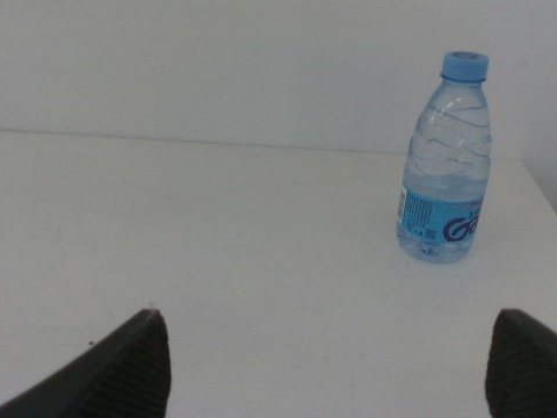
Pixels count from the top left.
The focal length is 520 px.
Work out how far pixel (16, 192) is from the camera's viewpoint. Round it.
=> ~51cm
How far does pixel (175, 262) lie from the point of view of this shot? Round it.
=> ~43cm
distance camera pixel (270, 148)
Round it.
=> ~64cm
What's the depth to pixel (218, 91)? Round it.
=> ~61cm
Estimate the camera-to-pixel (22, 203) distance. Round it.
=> ~50cm
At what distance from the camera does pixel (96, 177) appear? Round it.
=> ~55cm
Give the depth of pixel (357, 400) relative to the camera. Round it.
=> ~31cm
